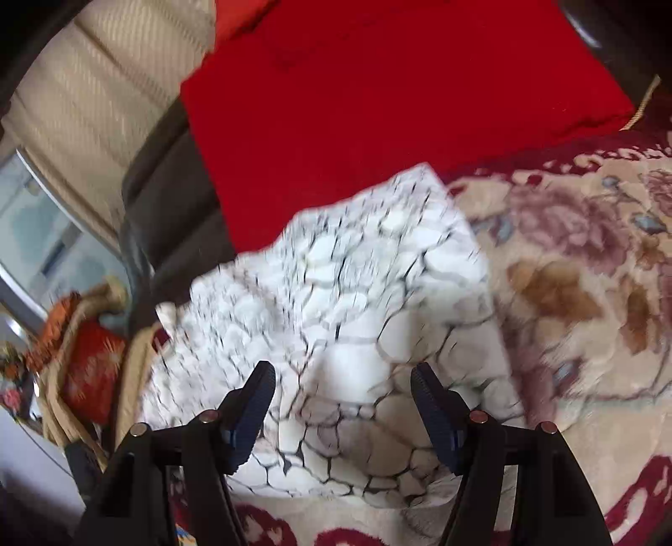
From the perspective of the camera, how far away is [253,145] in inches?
15.68

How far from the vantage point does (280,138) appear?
1.261ft

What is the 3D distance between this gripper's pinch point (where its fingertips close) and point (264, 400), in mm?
46

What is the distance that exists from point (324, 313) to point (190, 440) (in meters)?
0.17

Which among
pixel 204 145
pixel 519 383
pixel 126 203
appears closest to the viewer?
pixel 519 383

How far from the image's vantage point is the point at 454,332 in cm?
12.9

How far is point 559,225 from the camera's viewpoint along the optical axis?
0.16 meters

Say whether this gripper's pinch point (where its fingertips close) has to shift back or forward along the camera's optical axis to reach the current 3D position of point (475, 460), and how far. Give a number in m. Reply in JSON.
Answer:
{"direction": "back", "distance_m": 0.077}

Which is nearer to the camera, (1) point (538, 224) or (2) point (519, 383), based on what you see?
(2) point (519, 383)

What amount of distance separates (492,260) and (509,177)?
5.55 inches

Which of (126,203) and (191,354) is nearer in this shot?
(191,354)

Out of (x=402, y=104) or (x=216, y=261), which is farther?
(x=216, y=261)

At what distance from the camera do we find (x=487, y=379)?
10.6 centimetres

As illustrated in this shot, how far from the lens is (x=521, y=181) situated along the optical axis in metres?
0.22

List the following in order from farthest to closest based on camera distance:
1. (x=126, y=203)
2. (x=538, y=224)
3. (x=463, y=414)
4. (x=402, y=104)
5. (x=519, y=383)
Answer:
(x=126, y=203)
(x=402, y=104)
(x=538, y=224)
(x=519, y=383)
(x=463, y=414)

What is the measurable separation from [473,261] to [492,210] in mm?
102

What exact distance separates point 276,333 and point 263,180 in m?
0.30

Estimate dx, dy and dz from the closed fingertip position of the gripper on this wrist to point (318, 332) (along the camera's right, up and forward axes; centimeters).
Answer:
(-1.9, 0.5, 8.3)

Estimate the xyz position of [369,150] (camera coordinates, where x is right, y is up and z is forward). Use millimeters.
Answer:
(43, 216, 352)

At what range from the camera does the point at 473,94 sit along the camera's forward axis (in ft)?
0.84

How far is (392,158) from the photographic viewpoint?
1.128ft

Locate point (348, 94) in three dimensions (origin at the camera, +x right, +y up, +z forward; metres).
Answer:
(0.012, 0.312, 0.323)

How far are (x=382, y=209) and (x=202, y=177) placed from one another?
0.47 metres

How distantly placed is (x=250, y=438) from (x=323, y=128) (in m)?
0.42

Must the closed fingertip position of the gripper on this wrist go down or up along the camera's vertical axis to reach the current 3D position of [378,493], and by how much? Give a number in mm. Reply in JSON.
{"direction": "down", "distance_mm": 70}

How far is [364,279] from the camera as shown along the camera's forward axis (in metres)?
0.22

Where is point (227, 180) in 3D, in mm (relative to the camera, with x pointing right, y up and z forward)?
(-217, 216, 435)
